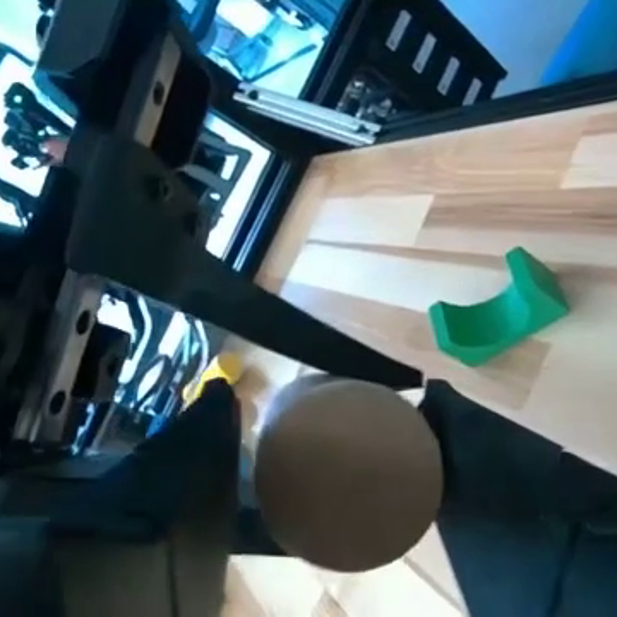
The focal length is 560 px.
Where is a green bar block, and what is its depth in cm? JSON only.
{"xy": [480, 331], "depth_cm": 29.7}
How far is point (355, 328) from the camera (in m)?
0.413
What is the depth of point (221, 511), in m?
0.086
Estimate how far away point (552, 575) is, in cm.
6.3
